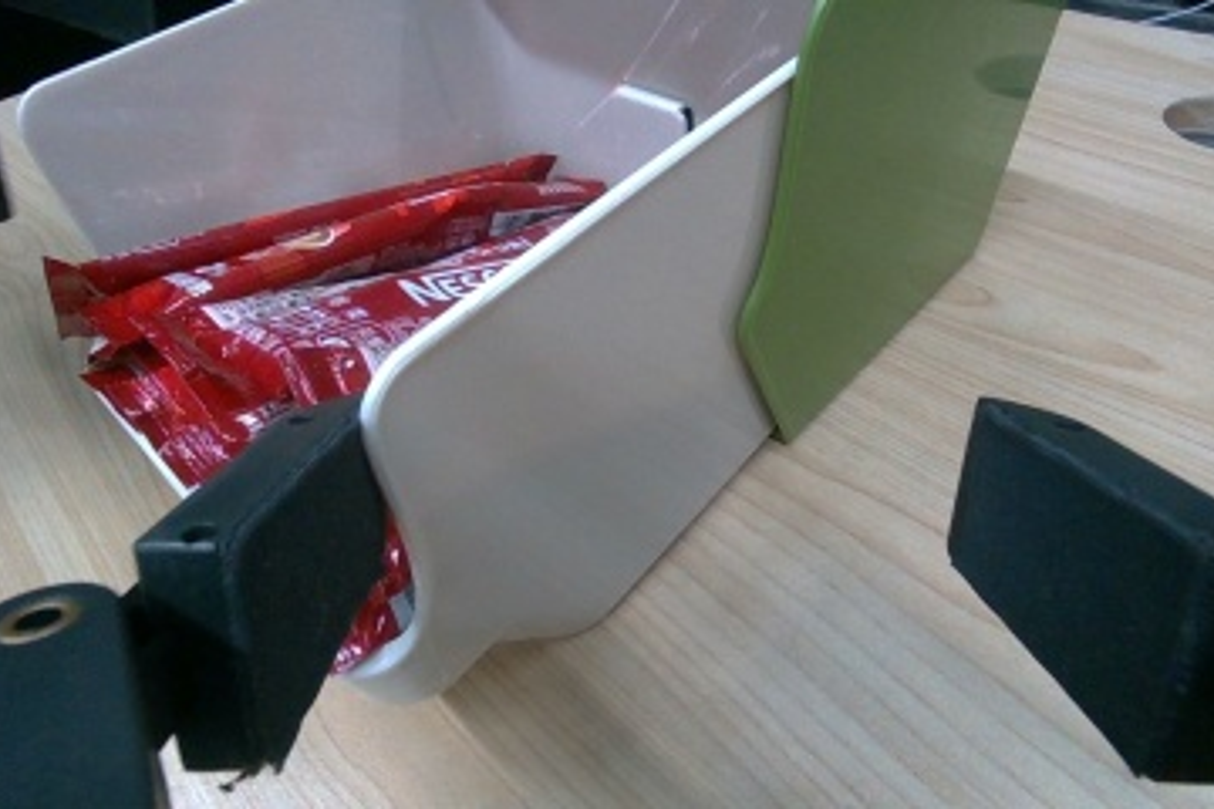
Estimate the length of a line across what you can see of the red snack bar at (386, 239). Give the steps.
Physical size: about 14.1 cm
Edge pixels: (92, 326), (587, 181)
Size in pixels = sqrt((587 - 92)^2 + (326 - 181)^2) = 516 px
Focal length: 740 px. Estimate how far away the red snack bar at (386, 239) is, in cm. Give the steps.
Depth = focal length * physical size / size in pixels = 740 * 14.1 / 516 = 20.2 cm
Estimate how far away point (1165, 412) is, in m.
0.21
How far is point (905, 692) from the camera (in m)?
0.17
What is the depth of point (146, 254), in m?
0.17
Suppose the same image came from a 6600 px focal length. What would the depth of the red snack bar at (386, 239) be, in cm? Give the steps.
Depth = focal length * physical size / size in pixels = 6600 * 14.1 / 516 = 180.3 cm
